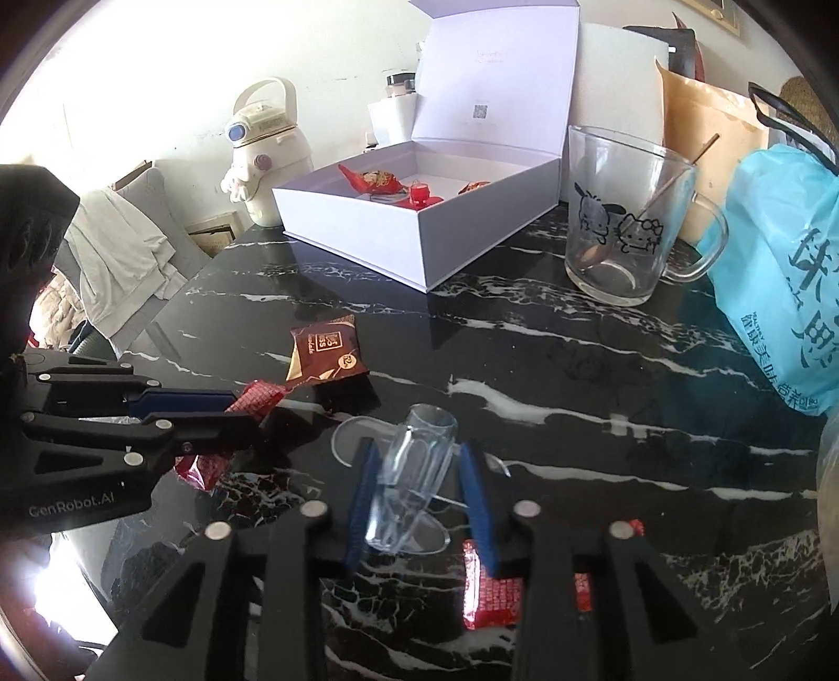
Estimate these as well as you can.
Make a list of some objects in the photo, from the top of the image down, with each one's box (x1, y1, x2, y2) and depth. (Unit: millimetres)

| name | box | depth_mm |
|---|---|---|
| glass mug | [565, 126, 728, 306] | 127 |
| metal spoon | [580, 133, 720, 271] | 170 |
| red wrapped candy | [338, 163, 405, 194] | 304 |
| brown snack packet | [285, 315, 368, 390] | 169 |
| glass mug | [365, 404, 457, 554] | 113 |
| clear plastic object | [331, 416, 510, 555] | 113 |

